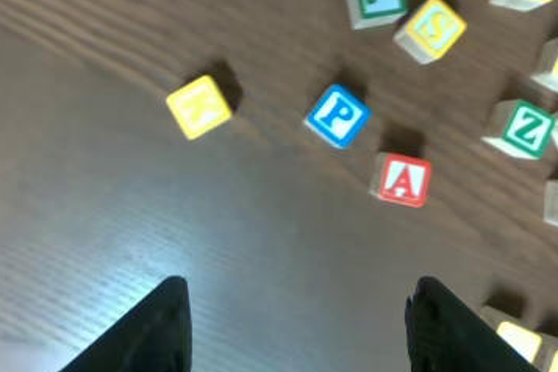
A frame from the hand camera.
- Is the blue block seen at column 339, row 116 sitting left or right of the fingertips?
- Right.
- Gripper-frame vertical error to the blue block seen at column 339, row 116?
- 6.3 centimeters down.
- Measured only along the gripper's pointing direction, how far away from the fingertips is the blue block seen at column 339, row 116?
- 22.0 centimeters.
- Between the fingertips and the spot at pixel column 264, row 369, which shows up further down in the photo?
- The spot at pixel column 264, row 369.
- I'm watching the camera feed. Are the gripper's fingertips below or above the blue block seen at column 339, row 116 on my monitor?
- Below.
